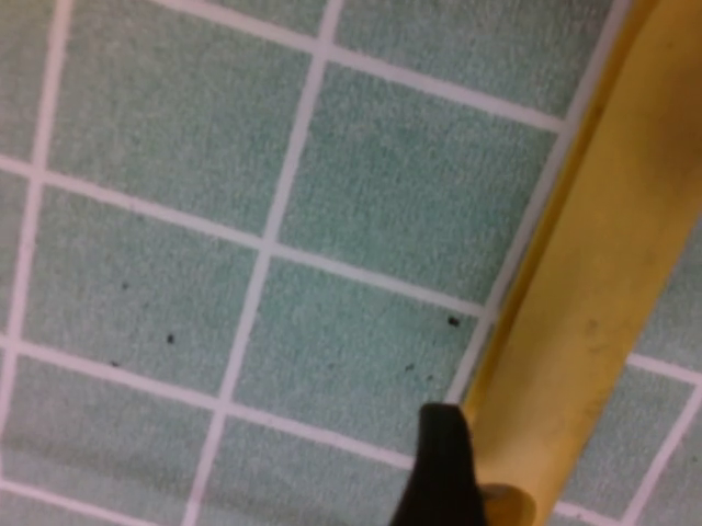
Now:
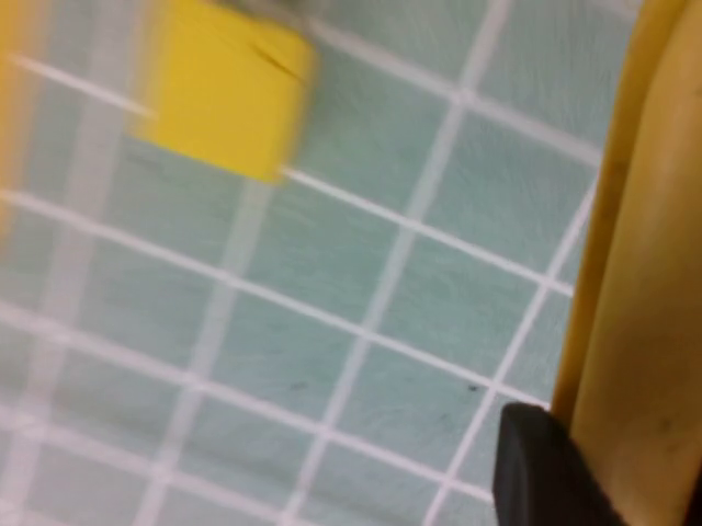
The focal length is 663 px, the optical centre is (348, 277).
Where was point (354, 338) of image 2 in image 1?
[250, 254]
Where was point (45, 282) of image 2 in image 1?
out of view
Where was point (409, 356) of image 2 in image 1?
[344, 279]
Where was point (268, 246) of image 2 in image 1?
[78, 102]
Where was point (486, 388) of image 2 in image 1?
[474, 320]
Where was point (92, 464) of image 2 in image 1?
out of view
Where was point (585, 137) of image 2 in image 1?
out of view
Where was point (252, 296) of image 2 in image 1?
[71, 195]
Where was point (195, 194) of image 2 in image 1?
out of view
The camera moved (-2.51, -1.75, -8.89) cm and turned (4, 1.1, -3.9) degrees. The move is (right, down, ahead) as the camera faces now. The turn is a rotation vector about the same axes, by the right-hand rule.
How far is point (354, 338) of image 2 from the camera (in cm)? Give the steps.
In image 1: (250, 254)
Lens distortion: small
Corrected for the turn = (250, 254) rotated by (-4, -1.1, 3.9) degrees = (237, 293)
Parallax in x = 237 - 354 = -117 px
Pixels from centre = 237 - 348 = -111 px
Depth = (focal length * move right - pixels from centre * move ahead) / parallax = (663 * (-2.51) - (-111) * (-8.89)) / (-117) = (-1664.13 - 986.79) / (-117) = -2650.92 / (-117) = 22.7 cm
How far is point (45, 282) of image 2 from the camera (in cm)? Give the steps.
In image 1: out of view, so can't triangulate
Estimated depth ~ 22.2 cm
